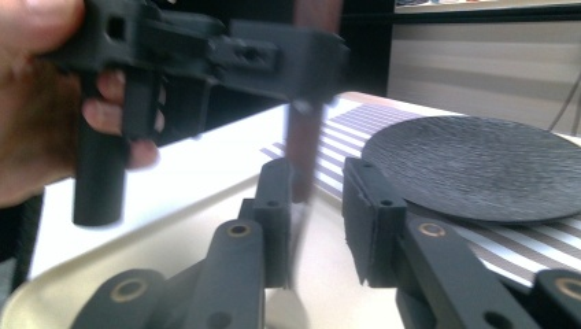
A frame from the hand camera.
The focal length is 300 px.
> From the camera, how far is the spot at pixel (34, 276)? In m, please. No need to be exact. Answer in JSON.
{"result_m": 0.26}
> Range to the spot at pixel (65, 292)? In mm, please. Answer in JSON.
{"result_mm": 235}
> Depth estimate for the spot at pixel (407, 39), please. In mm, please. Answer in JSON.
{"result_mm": 1472}
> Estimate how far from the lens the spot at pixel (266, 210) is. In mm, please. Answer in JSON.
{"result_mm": 72}
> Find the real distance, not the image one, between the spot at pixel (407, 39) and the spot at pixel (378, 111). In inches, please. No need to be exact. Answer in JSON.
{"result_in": 47}
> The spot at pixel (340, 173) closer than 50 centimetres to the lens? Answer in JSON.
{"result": true}
